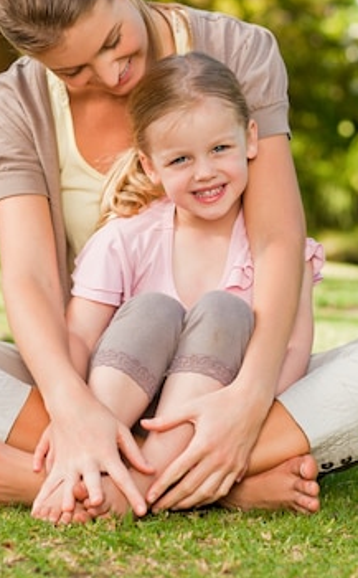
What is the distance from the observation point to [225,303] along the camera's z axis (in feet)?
19.7

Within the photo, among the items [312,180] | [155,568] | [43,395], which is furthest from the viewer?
[312,180]

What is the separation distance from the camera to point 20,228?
20.9 ft

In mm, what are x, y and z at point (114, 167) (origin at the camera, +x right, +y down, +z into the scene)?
(-158, -298, 6610)

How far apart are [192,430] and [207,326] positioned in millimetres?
280

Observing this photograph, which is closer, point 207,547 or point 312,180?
point 207,547

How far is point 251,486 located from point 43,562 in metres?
0.98

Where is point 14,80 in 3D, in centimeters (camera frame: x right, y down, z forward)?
(-41, -52, 666)

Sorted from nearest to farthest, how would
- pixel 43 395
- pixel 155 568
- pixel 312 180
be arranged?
pixel 155 568, pixel 43 395, pixel 312 180

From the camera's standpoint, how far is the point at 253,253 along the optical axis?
250 inches

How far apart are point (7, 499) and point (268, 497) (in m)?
0.57

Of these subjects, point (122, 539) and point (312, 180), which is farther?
point (312, 180)

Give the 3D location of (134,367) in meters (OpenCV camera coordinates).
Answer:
(-0.10, 0.17, 5.87)

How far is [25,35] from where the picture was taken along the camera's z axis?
5938 mm

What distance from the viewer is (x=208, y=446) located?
18.6 feet

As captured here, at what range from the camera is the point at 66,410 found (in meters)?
5.67

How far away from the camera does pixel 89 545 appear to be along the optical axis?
17.2 feet

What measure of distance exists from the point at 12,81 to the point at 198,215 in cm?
62

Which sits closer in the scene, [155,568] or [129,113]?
[155,568]

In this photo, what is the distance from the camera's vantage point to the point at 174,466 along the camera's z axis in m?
5.68

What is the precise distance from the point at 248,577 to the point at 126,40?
1.71 meters

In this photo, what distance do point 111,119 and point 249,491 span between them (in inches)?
48.9

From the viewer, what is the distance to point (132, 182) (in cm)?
655
